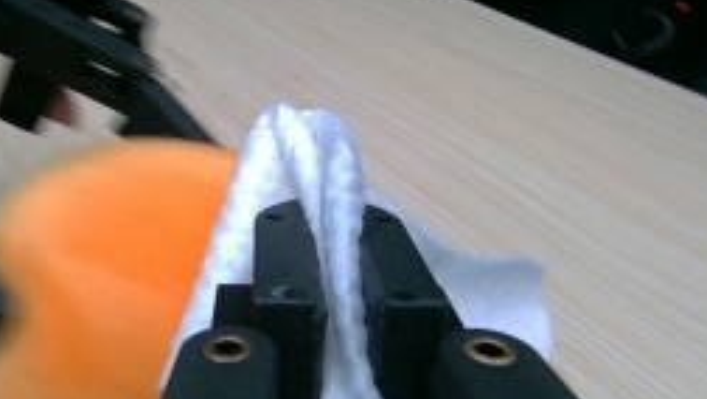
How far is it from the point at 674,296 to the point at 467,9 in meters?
0.366

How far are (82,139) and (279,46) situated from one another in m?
0.191

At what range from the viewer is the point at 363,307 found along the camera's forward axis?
88mm

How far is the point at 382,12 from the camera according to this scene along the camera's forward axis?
566mm

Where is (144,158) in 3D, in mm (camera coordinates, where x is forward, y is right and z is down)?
(133, -47, -9)

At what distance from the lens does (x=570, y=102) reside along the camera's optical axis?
0.468 metres

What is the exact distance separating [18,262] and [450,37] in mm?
465

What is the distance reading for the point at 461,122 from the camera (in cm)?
41.9

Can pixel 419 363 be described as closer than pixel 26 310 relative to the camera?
Yes

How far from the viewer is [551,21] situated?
5.444ft

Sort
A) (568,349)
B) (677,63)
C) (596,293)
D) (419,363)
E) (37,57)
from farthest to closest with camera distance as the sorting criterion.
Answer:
(677,63) → (596,293) → (568,349) → (37,57) → (419,363)

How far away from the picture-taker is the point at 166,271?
11.1cm

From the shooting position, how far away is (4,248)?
0.126 m

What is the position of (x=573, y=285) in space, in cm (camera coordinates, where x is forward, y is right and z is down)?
(30.7, 10.2, 4.1)

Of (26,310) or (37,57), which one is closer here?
(26,310)

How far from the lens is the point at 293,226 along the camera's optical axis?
0.093 metres

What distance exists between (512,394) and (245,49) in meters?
0.434

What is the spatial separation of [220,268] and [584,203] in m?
0.307

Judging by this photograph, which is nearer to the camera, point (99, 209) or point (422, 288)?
point (422, 288)

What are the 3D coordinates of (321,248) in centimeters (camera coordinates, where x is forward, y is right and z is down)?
(9.7, -0.5, 0.8)

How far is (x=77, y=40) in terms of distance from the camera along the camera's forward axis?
0.170m

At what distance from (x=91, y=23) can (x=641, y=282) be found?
27.4 cm

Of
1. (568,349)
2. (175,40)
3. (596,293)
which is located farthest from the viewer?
(175,40)
